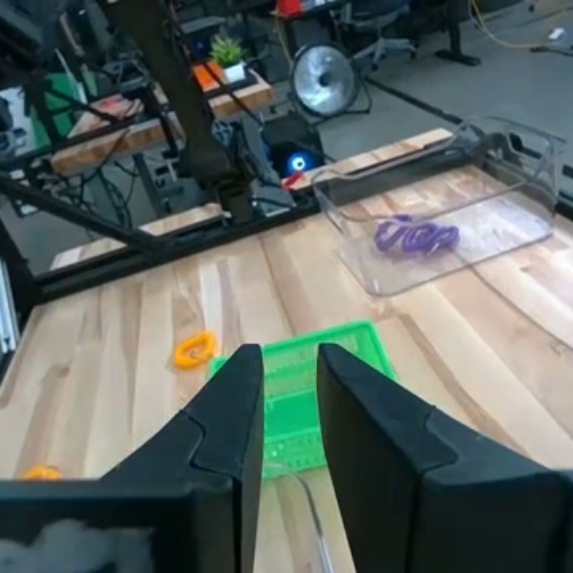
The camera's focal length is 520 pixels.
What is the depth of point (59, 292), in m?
0.818
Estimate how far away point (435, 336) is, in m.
0.506
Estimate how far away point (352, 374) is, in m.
0.089
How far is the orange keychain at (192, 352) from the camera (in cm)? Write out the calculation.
True span ≈ 5.2 cm
Opposite edges: (174, 362), (215, 341)
Apparent span = √((215 - 174)² + (362 - 341)²) = 46 px
Distance from the camera = focal length · true span / apparent span = 520 · 5.2 / 46 = 58.8 cm
